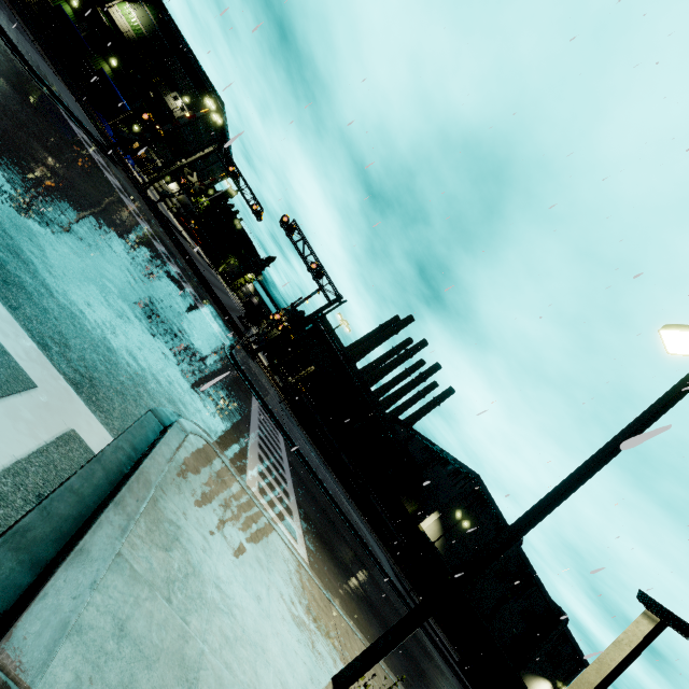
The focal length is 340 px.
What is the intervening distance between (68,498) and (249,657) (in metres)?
2.63

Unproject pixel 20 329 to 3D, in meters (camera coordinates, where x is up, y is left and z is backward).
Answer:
(0.18, 3.90, -4.15)

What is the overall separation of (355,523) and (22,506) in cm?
2284

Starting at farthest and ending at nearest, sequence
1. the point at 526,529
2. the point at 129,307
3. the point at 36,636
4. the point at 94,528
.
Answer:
the point at 129,307 > the point at 526,529 > the point at 94,528 > the point at 36,636

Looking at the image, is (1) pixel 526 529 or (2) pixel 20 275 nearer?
(2) pixel 20 275

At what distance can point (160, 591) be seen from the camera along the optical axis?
3.24 meters

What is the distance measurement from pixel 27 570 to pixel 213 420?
6665 mm

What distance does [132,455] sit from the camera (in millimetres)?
4551

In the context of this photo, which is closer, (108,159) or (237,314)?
(108,159)

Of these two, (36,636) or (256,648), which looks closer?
(36,636)

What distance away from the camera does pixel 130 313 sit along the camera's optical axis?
8180 mm

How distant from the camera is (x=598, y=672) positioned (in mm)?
6312

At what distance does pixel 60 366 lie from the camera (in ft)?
14.5

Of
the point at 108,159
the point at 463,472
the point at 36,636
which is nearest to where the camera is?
the point at 36,636

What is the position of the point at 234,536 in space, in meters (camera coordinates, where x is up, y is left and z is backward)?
(-2.97, 1.71, -5.33)

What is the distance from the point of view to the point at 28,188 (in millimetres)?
7105

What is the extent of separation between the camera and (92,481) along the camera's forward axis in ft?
11.8

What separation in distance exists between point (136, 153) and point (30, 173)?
44.1 metres

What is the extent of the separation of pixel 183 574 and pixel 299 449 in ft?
52.8

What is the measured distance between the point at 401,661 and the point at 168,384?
481 inches

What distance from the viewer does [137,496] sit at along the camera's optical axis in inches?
147

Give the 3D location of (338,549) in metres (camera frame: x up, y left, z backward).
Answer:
(-8.15, 0.24, -13.69)

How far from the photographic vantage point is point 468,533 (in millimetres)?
50031
